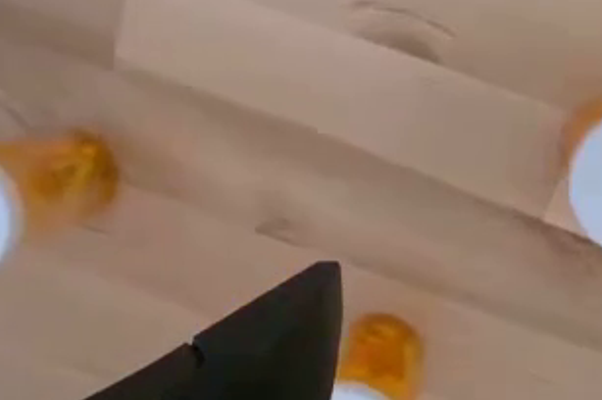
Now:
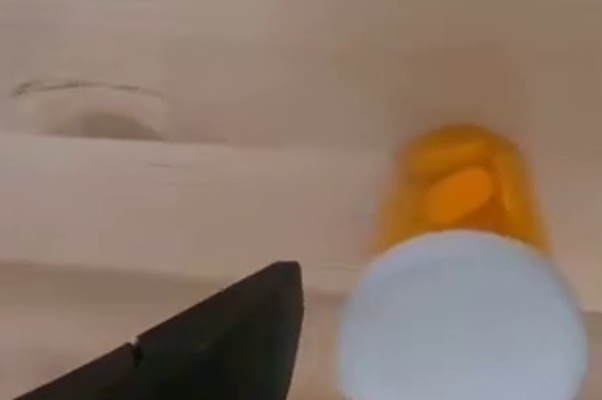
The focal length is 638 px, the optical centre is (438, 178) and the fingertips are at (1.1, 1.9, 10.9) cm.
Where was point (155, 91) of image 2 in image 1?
[451, 31]
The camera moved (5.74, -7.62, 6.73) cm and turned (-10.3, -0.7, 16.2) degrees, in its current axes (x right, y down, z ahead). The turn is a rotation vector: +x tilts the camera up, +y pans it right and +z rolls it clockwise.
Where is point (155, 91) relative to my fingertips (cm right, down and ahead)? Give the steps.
Match in image 1: (451, 31)
Lens distortion: small
With the camera's turn undone = (451, 31) rotated by (10.3, 0.7, -16.2) degrees = (399, -94)
Disparity in x = 399 − 155 = 244 px
Pixels from centre = 399 − 438 = -39 px
Depth = (focal length × move right − pixels from centre × move ahead) ÷ disparity = (638 × 5.74 − (-39) × 6.73) ÷ 244 = (3662.12 − (-262.47)) ÷ 244 = 3924.59 ÷ 244 = 16.1 cm
Right of the camera = (x − centre x) × depth ÷ focal length = (155 − 438) × 16.1 ÷ 638 = -7.1 cm
Down from the camera = (y − centre y) × depth ÷ focal length = (91 − 178) × 16.1 ÷ 638 = -2.2 cm
From the fingertips = (right, down, depth) − fingertips = (-7.1, -2.2, 16.1) − (1.1, 1.9, 10.9) = (-8.2, -4.1, 5.2) cm
Between the fingers? no
